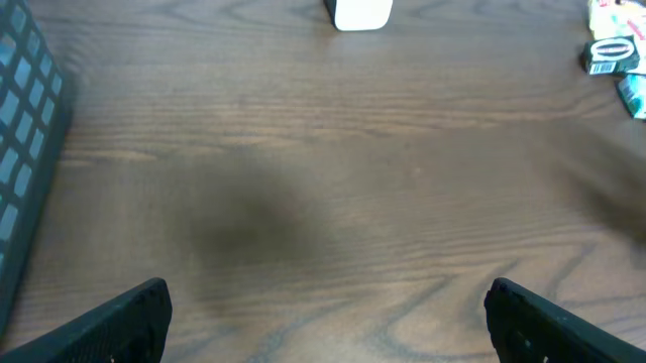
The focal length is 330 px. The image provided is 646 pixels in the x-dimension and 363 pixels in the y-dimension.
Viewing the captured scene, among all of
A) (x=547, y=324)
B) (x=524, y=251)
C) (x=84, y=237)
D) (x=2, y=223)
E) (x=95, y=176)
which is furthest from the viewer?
(x=524, y=251)

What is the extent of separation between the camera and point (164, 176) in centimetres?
34.2

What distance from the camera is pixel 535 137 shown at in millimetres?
459

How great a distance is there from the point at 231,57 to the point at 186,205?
0.717 feet

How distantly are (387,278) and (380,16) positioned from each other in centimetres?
38.3

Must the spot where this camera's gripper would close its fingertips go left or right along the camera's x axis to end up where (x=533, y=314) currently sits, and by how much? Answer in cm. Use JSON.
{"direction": "right", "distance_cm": 4.8}

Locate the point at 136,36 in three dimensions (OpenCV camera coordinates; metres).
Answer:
(-0.250, -0.193, 0.430)

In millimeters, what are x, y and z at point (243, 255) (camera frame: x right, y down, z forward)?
(-79, 71, 317)

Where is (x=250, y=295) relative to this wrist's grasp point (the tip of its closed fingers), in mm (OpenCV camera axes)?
(-68, 71, 205)

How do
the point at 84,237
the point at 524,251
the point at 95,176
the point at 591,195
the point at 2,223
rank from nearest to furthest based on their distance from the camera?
1. the point at 2,223
2. the point at 84,237
3. the point at 95,176
4. the point at 524,251
5. the point at 591,195

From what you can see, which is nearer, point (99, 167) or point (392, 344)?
point (392, 344)

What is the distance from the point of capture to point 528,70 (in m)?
0.530

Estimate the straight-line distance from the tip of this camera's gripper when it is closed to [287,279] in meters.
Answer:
0.228

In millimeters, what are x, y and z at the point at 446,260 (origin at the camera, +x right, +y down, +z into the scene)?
(129, 83, 348)

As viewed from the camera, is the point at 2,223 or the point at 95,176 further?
the point at 95,176

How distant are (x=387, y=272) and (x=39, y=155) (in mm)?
338

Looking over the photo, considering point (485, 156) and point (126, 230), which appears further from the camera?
point (485, 156)

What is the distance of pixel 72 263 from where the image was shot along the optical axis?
0.288 meters

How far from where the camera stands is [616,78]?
0.558 meters

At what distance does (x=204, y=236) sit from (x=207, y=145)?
0.351ft

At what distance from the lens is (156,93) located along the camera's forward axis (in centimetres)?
39.1

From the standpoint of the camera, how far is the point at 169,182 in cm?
34.0

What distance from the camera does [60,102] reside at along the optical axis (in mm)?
325

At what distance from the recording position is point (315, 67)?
45.5cm

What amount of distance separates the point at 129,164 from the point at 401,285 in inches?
12.09

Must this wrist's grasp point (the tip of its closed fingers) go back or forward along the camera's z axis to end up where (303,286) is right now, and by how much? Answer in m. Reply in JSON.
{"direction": "forward", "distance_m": 0.216}

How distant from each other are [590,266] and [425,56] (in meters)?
0.353
